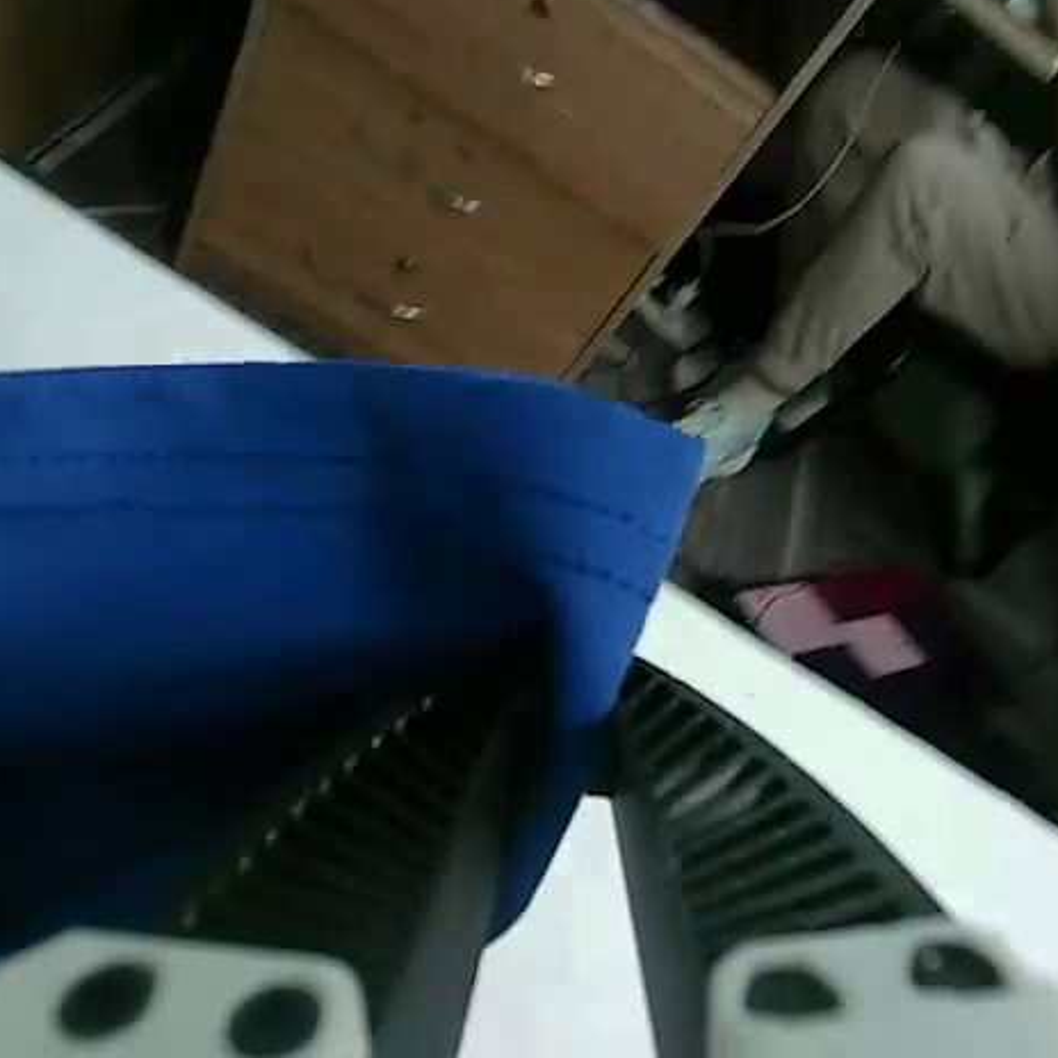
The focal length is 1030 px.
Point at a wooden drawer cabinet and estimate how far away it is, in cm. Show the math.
Location: (470, 149)
Endpoints: (231, 84), (692, 230)
Apparent size = √((692 − 231)² + (230 − 84)²) = 484 px
Real size ≈ 60.8 cm
Depth = focal length × real size ÷ apparent size = 1030 × 60.8 ÷ 484 = 129.4 cm
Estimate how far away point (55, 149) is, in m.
1.503
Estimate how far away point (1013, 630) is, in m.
2.068
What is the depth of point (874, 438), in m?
2.056
